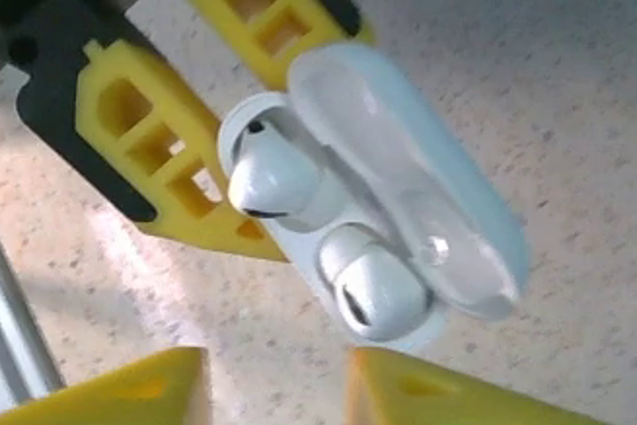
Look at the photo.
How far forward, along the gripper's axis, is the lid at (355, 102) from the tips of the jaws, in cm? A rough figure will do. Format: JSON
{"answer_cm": 6}
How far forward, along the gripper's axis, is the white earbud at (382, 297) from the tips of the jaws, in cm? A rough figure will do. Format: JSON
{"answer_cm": 4}
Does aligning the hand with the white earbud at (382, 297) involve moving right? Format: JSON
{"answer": true}
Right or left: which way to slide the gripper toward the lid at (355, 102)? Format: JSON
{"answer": "right"}
